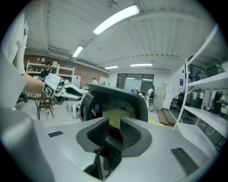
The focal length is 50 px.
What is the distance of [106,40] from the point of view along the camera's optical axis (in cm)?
168.1

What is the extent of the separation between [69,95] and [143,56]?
3.18m

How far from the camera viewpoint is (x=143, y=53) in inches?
79.10

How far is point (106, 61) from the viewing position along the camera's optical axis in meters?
3.62

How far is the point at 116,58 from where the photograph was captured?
3033 mm

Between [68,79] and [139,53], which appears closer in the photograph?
[139,53]

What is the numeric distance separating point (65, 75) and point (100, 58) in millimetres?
2565

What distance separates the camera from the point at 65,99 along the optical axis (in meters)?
0.20

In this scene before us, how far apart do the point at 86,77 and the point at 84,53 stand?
6.493 ft

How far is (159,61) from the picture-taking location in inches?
87.13

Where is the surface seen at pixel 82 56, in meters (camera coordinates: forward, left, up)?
(2.989, 2.187, 2.345)

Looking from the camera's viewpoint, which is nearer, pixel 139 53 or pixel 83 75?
pixel 139 53

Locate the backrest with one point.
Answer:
(114,101)

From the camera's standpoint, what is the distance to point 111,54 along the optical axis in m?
2.69

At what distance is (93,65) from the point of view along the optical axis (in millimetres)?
4213

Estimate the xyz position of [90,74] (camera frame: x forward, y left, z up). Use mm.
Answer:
(4297, 2051, 1422)

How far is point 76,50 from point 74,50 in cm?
79.3

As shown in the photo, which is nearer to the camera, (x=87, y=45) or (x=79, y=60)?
(x=87, y=45)
